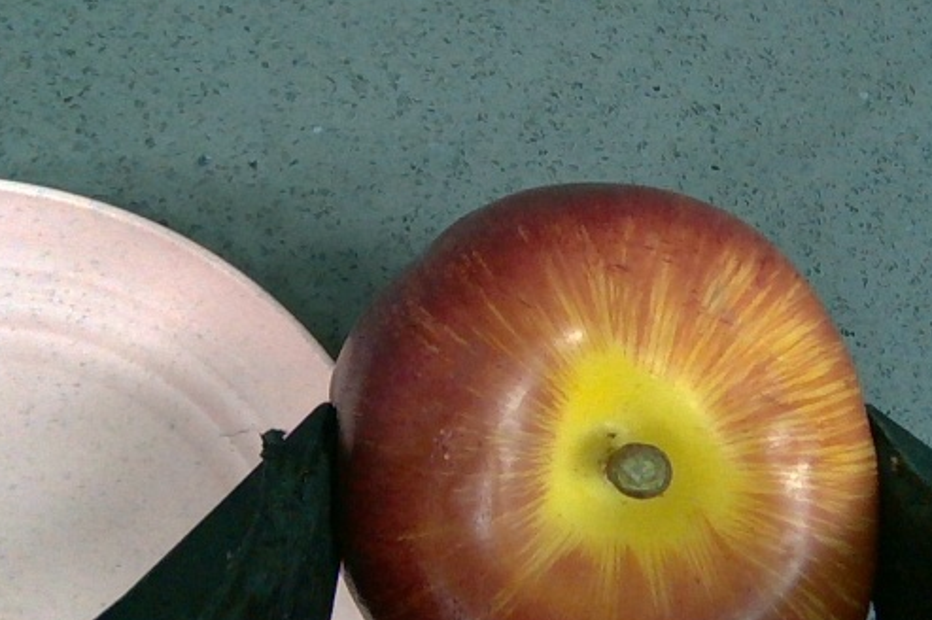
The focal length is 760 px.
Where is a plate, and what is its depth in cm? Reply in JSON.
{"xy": [108, 371], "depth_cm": 18.7}
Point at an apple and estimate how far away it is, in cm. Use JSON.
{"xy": [607, 484], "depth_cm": 8.3}
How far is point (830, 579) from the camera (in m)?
0.082
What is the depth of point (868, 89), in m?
0.308
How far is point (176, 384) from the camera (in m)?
0.189
